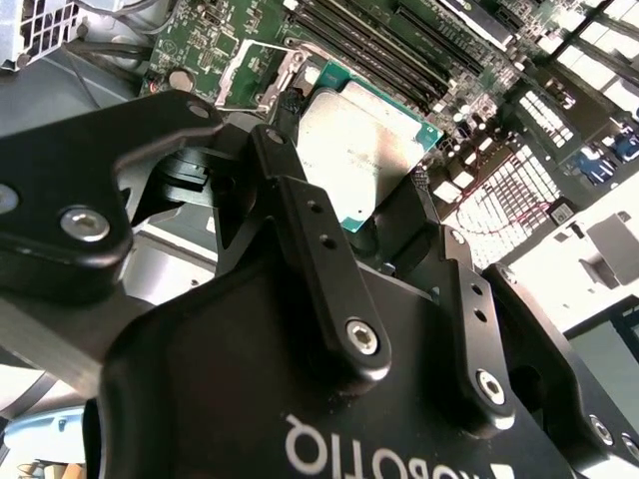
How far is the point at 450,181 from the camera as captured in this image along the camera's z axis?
381mm

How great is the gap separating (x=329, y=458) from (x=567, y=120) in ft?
1.000

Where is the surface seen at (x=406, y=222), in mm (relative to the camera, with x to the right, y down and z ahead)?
(34, -6, 150)

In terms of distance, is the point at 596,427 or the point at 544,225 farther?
the point at 544,225

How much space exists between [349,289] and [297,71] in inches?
11.93

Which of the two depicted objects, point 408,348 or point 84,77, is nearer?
point 408,348

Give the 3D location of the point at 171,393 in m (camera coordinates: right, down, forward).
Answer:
(-0.021, 0.022, 0.056)

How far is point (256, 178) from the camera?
0.356 feet

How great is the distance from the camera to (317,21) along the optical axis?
12.32 inches

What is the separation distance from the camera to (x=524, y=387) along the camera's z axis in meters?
0.108

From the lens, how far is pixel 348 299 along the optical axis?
75mm

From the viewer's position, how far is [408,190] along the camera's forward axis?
0.500ft

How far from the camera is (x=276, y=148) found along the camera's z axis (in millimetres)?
116

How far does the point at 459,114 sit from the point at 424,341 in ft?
1.032

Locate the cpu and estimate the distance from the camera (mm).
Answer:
(364, 150), 143 mm

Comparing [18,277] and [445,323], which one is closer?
[18,277]

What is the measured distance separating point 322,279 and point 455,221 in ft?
1.096

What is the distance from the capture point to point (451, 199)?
1.274 ft
